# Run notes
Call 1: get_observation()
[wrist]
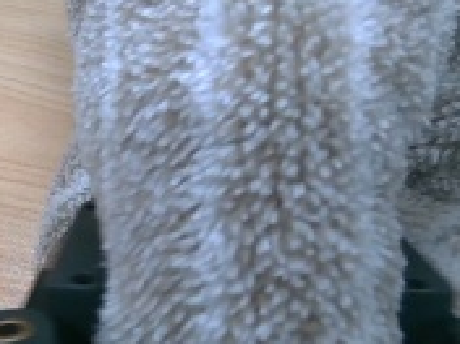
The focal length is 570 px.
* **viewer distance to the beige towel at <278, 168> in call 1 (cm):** 6.2
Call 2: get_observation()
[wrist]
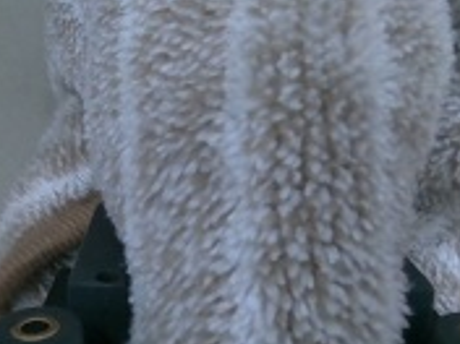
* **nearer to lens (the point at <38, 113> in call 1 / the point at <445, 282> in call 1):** point at <445, 282> in call 1
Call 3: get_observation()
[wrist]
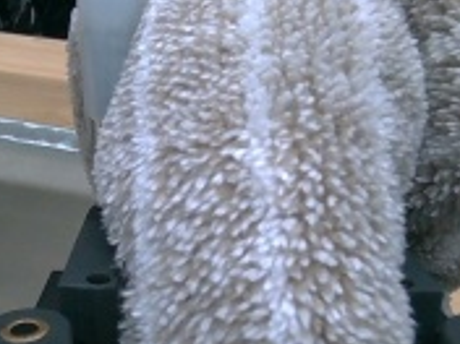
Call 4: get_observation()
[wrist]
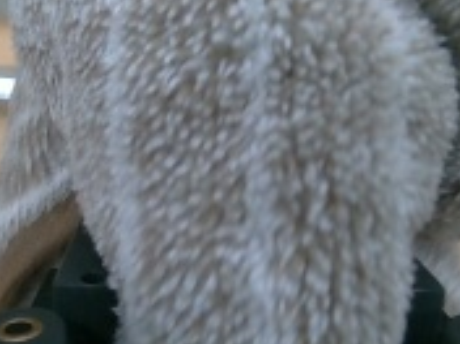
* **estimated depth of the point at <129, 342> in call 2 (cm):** 7.1
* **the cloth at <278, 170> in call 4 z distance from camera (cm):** 6.7
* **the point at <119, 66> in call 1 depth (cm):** 6.7
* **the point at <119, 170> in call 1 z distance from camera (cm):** 6.6
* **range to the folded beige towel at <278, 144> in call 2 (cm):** 6.7
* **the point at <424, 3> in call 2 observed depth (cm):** 7.7
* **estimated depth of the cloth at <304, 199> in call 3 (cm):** 6.9
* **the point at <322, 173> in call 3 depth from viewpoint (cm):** 7.1
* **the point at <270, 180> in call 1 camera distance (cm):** 6.2
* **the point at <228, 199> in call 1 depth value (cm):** 6.1
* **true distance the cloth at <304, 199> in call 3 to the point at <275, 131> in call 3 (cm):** 1.0
